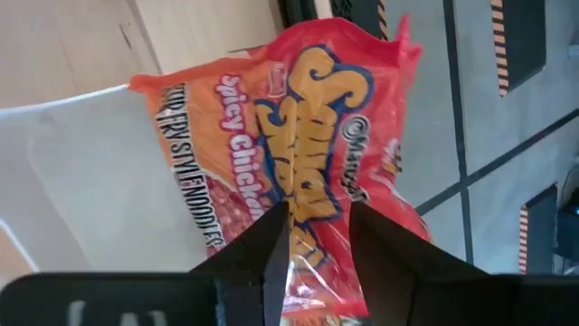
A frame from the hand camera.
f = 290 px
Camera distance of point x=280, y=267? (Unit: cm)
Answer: approximately 7.5 cm
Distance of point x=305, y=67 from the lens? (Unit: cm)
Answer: approximately 10.6 cm
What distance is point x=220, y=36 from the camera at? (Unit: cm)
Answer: approximately 20.4 cm
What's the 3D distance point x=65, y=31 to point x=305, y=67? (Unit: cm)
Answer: approximately 15.3 cm
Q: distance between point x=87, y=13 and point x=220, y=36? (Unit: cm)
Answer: approximately 7.8 cm
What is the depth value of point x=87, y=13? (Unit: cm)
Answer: approximately 16.8 cm
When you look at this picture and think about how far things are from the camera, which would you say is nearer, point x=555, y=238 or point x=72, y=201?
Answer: point x=72, y=201
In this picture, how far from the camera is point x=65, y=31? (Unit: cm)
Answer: approximately 16.5 cm
